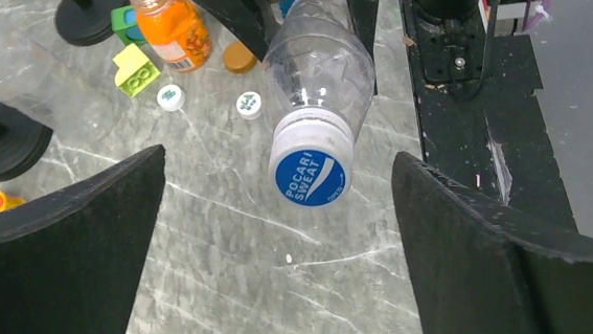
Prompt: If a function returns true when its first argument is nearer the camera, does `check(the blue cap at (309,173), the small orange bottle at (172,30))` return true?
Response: yes

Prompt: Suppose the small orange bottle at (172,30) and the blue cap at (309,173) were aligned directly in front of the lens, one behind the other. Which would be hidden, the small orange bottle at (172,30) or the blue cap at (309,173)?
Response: the small orange bottle

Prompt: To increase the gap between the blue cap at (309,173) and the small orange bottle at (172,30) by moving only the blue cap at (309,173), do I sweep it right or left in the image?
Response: right

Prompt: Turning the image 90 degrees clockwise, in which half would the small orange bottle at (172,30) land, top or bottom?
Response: top

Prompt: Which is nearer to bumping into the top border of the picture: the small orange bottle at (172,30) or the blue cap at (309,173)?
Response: the small orange bottle

